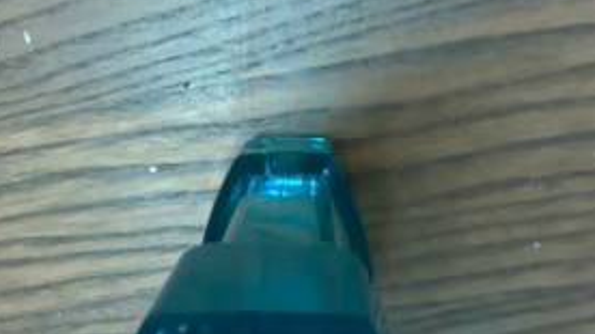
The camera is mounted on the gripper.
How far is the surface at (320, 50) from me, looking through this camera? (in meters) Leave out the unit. 0.178
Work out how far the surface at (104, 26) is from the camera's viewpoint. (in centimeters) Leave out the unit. 18.0
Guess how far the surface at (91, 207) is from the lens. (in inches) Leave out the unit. 7.4
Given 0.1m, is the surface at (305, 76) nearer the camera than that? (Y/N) N
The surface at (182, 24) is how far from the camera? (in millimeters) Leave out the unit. 179
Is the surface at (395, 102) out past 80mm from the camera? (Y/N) Y
